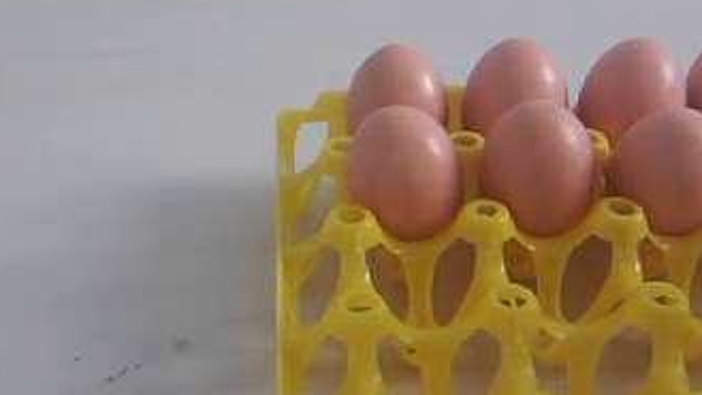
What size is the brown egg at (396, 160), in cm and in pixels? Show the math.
Actual span ≈ 4.6 cm
Edge pixels: (361, 125), (453, 217)
Span in pixels = √((453 - 361)² + (217 - 125)²) = 130 px
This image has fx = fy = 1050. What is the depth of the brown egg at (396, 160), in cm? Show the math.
Depth = focal length · actual span / span in pixels = 1050 · 4.6 / 130 = 37.2 cm
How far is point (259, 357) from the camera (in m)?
0.376
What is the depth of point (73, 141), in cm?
49.8
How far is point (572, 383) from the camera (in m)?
0.339
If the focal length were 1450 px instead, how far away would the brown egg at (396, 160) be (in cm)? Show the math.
Depth = focal length · actual span / span in pixels = 1450 · 4.6 / 130 = 51.3 cm
